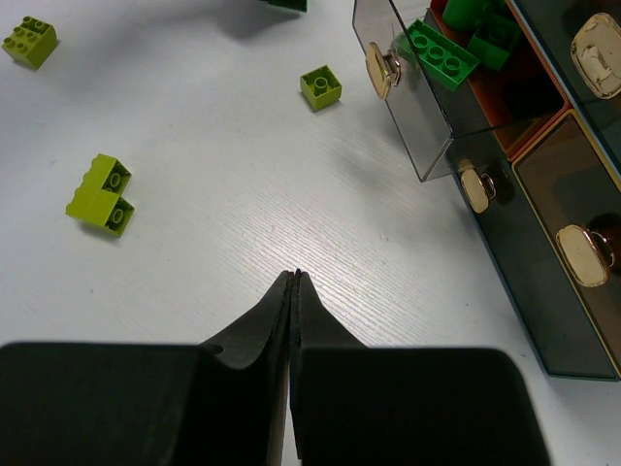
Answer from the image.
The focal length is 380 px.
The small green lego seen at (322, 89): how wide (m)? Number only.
0.037

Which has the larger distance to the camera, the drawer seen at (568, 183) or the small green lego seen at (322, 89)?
small green lego

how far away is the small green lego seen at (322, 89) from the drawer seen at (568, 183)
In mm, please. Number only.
242

